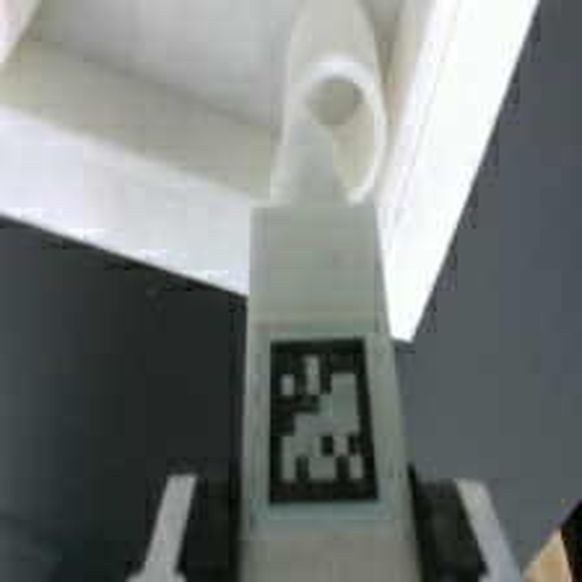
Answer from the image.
Tell me the distance from the camera to the spot at pixel (193,396). (Unit: millimetres)
Answer: 231
How far back from the lens is the spot at pixel (151,471) in millimetres?
Answer: 263
Which one is closer to the lens, the spot at pixel (406,131) or the spot at pixel (559,144), in this image?
Answer: spot at pixel (406,131)
is the spot at pixel (419,417) behind the spot at pixel (35,50) depth-wise
Write 1 for yes and 0 for no.
Answer: 1
